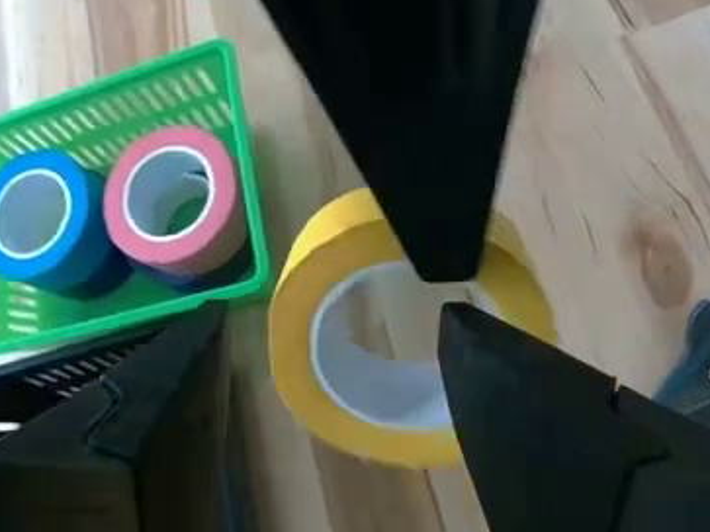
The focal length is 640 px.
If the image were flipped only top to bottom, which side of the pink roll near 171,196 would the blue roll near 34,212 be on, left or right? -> Left
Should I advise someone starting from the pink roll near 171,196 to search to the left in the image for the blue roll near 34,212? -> Yes
